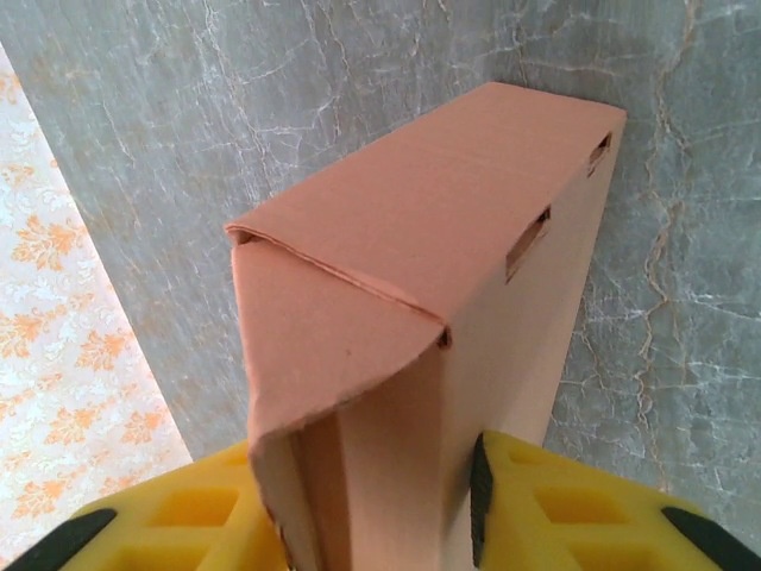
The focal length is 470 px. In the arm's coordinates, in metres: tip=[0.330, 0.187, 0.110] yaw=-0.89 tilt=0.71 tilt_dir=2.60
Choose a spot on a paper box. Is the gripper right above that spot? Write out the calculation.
Paper box: at (440, 238)
Where the gripper would land: (387, 456)
Error right in the image ≈ -0.001 m
Error up in the image ≈ 0.045 m
Image right, in the arm's axes = (cos(yaw), sin(yaw)) = (cos(-0.89), sin(-0.89)) = (0.629, -0.777)
Image up, in the arm's axes = (-sin(yaw), cos(yaw)) = (0.777, 0.629)
Move = error right × image right + error up × image up = -0.001 × (0.629, -0.777) + 0.045 × (0.777, 0.629) = (0.034, 0.029) m
Target = tip + move = (0.330, 0.187) + (0.034, 0.029) = (0.364, 0.216) m
Distance to move = √(0.034² + 0.029²) = 0.045 m
Lined up (within 0.02 m)? 0.045 ≥ 0.02, so no
